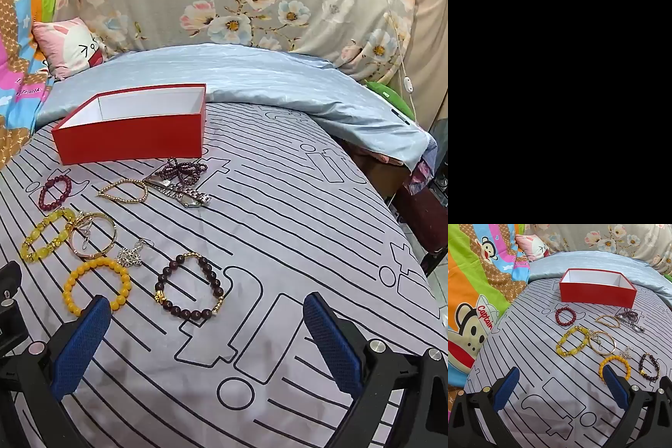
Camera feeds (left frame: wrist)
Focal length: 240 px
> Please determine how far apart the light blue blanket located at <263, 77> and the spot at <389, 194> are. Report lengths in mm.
562 millimetres.
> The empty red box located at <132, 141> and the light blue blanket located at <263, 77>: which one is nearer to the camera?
The empty red box.
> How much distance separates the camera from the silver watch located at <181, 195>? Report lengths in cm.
26.7 centimetres.
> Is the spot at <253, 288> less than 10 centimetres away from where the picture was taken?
No.
